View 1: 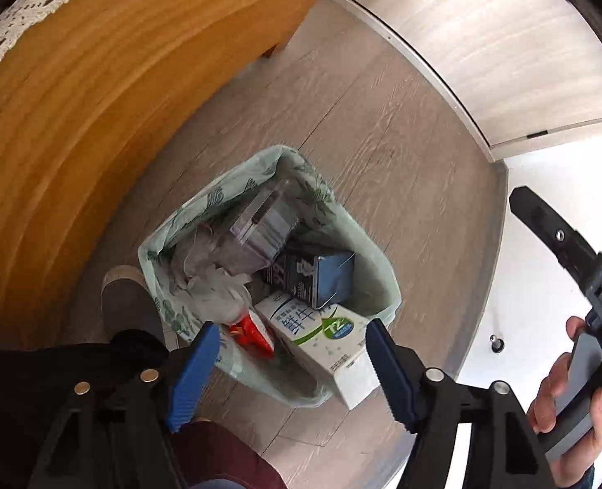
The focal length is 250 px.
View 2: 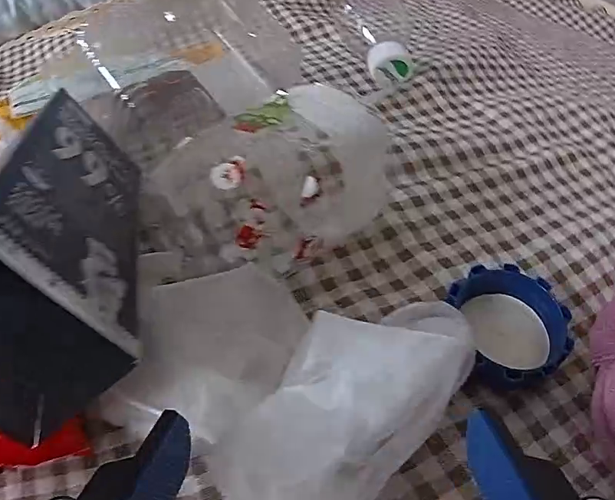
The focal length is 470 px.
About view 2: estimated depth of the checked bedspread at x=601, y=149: 283 mm
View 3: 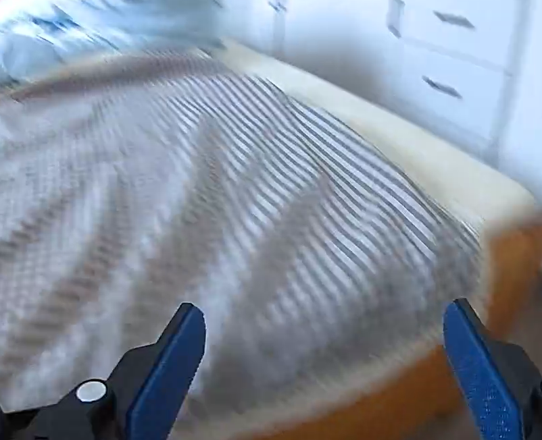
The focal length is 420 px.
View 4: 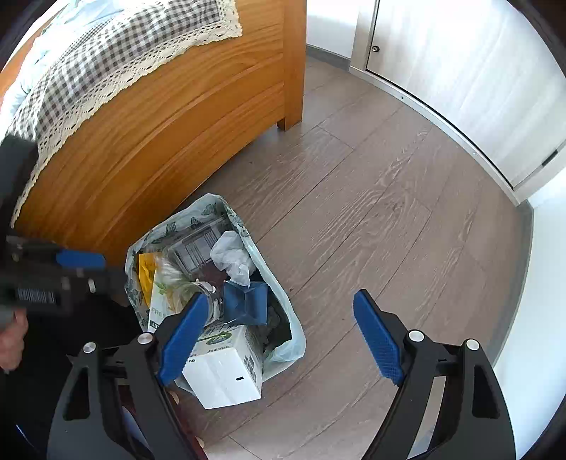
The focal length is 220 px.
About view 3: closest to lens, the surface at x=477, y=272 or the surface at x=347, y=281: The surface at x=347, y=281
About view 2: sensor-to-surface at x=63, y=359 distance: 111 mm
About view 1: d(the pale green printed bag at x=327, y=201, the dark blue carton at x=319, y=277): 82 mm
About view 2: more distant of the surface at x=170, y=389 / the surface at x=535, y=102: The surface at x=535, y=102
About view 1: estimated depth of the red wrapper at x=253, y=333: 297 mm
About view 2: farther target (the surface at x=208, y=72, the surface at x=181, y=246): The surface at x=208, y=72
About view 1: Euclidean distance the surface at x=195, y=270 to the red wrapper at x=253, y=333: 115 mm
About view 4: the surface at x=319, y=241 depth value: 487 mm
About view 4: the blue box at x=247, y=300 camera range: 275 mm
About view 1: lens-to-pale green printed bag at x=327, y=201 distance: 269 mm
